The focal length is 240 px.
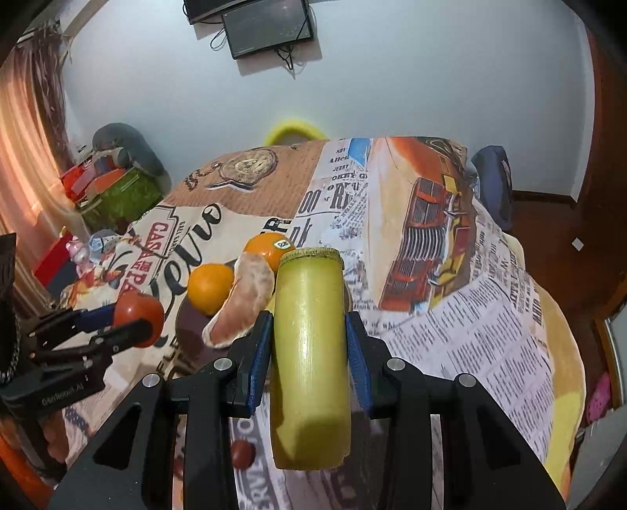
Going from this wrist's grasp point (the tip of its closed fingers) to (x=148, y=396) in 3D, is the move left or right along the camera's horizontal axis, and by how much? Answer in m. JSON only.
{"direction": "left", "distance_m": 0.050}

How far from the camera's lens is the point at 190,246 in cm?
35.8

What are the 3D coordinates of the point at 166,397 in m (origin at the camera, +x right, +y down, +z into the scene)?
(-0.046, 0.045, 0.060)

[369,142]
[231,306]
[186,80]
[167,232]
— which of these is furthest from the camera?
[186,80]

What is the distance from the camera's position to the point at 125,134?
1.02 meters

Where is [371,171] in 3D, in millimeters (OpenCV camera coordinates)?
(114, -155, 394)

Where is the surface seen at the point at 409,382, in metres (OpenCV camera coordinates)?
(0.034, 0.040, 0.066)

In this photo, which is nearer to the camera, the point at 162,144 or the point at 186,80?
the point at 186,80

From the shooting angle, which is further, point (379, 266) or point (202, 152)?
point (202, 152)

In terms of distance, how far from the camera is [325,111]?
1.04m

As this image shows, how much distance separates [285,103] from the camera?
3.376ft

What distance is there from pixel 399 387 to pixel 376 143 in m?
0.48

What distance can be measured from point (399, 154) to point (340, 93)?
0.83m

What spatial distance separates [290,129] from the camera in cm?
109.8

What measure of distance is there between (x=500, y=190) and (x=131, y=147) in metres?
2.08

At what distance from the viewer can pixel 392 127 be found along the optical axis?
41.10 inches

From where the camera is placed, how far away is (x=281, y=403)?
0.09 m

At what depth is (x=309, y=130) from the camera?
110.3cm

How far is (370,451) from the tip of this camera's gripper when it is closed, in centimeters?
12.4

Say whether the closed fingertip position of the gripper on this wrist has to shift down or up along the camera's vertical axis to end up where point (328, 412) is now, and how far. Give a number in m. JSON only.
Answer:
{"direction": "down", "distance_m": 0.025}

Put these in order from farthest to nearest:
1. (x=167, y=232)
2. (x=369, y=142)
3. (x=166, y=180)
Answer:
1. (x=166, y=180)
2. (x=369, y=142)
3. (x=167, y=232)

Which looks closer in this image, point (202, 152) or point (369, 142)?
point (369, 142)

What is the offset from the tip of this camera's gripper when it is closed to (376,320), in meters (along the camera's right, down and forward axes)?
(0.068, 0.023, 0.097)

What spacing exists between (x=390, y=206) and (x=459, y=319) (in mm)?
190

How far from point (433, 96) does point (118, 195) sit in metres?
1.81

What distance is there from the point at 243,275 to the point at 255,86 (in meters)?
1.16

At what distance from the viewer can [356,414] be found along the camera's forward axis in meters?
0.17
